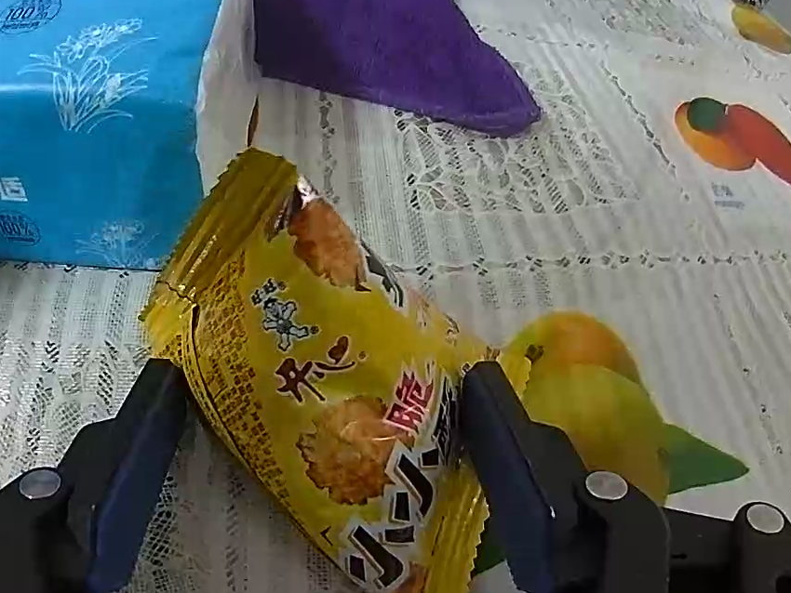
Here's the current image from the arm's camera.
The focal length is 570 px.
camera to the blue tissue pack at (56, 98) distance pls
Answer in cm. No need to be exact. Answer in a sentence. The blue tissue pack at (56, 98) appears at a camera distance of 10 cm.
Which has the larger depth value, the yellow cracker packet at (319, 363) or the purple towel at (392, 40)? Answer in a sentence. Of the yellow cracker packet at (319, 363) and the purple towel at (392, 40), the camera is farther from the purple towel.
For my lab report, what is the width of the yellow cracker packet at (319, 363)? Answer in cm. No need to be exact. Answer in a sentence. The real-world width of the yellow cracker packet at (319, 363) is close to 5 cm.
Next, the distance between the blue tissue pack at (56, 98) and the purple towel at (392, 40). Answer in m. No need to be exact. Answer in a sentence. The estimated distance from the purple towel at (392, 40) to the blue tissue pack at (56, 98) is 0.11 m.
